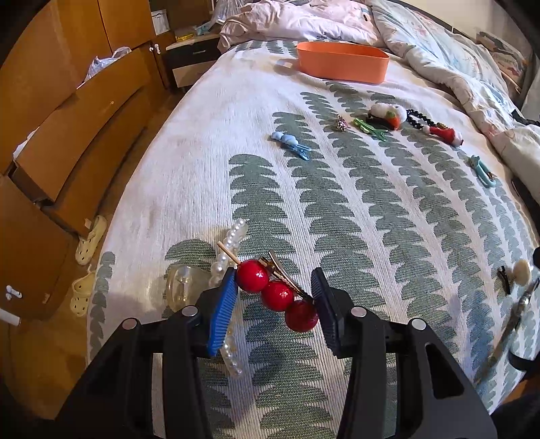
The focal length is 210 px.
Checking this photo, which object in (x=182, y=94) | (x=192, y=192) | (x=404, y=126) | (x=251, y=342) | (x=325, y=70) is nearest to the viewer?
(x=251, y=342)

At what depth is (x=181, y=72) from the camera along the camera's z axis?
111.9 centimetres

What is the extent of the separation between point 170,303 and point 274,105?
287 millimetres

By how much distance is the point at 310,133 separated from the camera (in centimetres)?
24.6

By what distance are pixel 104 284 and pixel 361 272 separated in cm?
24.5

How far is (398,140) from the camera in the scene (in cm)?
23.6

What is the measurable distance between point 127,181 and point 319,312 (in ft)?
3.352

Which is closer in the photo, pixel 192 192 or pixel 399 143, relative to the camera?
pixel 192 192

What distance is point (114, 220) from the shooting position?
8.12 inches

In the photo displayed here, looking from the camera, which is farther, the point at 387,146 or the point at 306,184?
the point at 387,146

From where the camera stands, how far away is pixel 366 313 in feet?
0.232

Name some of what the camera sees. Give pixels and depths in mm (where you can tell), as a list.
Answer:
- Santa clip (439,130): 215 mm
- orange bin (343,61): 301 mm
- pearl clip (221,260)
- green clip (370,128): 243 mm
- snowman clip (388,113): 231 mm
- blue clip (290,144): 224 mm

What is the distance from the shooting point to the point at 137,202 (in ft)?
0.677

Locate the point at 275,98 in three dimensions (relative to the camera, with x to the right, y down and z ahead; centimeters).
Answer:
(0.6, -19.2, 29.1)

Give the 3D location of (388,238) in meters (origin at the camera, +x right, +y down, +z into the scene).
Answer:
(0.104, 0.016, 0.165)

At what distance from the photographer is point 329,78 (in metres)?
0.353

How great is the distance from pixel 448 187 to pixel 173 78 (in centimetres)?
170.6

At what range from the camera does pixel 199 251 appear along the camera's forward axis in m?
0.161
